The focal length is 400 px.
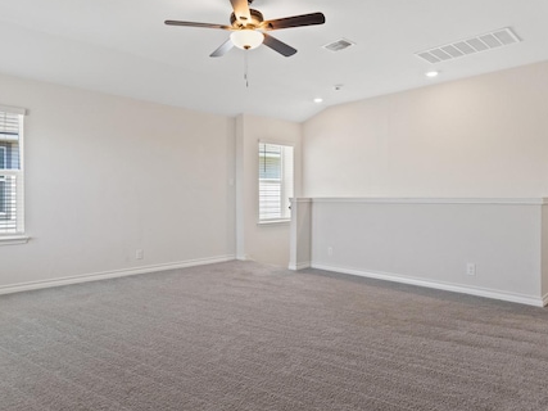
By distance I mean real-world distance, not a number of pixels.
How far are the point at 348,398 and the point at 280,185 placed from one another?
5599mm

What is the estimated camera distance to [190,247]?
6.46 metres

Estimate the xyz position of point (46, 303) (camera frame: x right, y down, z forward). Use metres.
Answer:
(-2.41, 1.04, 4.23)

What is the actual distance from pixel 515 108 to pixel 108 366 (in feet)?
17.6

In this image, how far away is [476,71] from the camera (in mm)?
5204

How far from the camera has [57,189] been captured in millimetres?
5020

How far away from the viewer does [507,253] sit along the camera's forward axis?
4.29 metres

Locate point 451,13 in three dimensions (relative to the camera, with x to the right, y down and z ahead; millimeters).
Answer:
(1624, -1761, 3575)

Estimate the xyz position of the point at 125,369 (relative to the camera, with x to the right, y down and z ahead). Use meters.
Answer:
(-0.98, 1.07, 2.63)

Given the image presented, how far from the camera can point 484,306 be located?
406cm

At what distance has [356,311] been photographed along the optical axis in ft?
12.8

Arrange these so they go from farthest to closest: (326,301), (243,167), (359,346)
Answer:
(243,167)
(326,301)
(359,346)

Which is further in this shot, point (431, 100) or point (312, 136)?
point (312, 136)

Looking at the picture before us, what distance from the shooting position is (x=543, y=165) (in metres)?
4.90

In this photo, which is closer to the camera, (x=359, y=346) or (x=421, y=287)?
(x=359, y=346)

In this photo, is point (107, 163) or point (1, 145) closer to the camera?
point (1, 145)

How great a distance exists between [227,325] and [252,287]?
146 cm

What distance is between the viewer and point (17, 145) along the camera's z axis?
15.5 feet

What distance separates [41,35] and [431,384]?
15.1ft

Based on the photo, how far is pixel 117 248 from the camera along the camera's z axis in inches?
221

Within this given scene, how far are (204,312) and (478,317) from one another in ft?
8.43

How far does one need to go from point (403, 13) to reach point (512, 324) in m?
2.96

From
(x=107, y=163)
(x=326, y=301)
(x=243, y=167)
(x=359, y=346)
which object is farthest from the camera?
(x=243, y=167)
